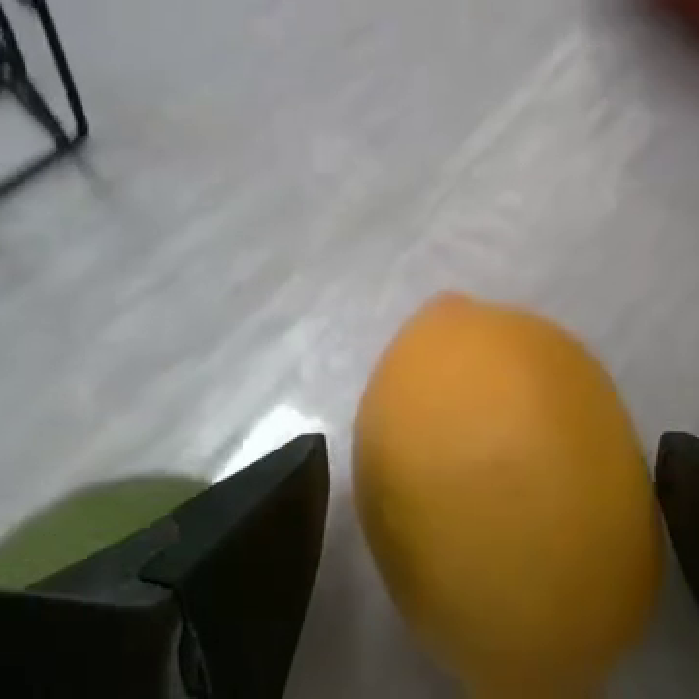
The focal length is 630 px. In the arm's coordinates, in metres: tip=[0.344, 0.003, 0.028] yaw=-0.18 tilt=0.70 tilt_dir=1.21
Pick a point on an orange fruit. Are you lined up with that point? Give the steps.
Orange fruit: pixel (505, 509)
Going straight down, the gripper lands at: (493, 465)
Offset right in the picture ~ -0.001 m
Offset up in the picture ~ -0.009 m
Picture right, in the arm's axes = (cos(yaw), sin(yaw)) = (cos(-0.18), sin(-0.18)) = (0.984, -0.179)
Picture up, in the arm's axes = (-sin(yaw), cos(yaw)) = (0.179, 0.984)
Move = offset right * picture right + offset up * picture up = -0.001 * (0.984, -0.179) + (-0.009) * (0.179, 0.984) = (-0.003, -0.009) m
New position = tip + move = (0.344, 0.003) + (-0.003, -0.009) = (0.341, -0.006) m
Distance to move = sqrt((-0.003)**2 + (-0.009)**2) = 0.009 m
Lined up (within 0.02 m)? 0.009 < 0.02, so yes
